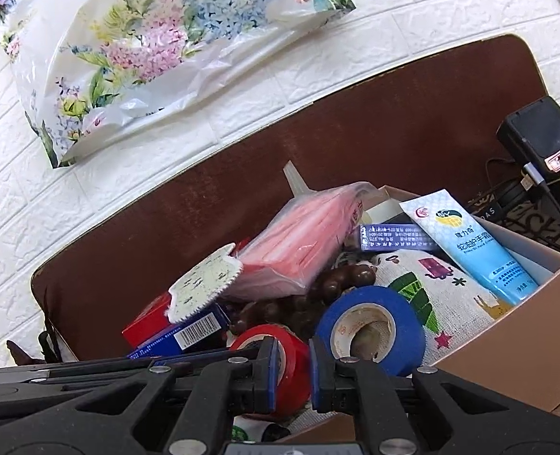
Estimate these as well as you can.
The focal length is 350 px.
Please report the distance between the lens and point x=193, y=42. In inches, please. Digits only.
15.3
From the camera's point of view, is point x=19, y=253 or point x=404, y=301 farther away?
point x=19, y=253
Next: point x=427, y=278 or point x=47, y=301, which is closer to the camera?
point x=427, y=278
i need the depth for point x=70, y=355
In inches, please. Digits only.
19.4
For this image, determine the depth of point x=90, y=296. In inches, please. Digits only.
18.5
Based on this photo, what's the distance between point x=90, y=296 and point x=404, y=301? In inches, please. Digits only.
18.1
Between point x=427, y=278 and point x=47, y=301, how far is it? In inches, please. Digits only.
21.1
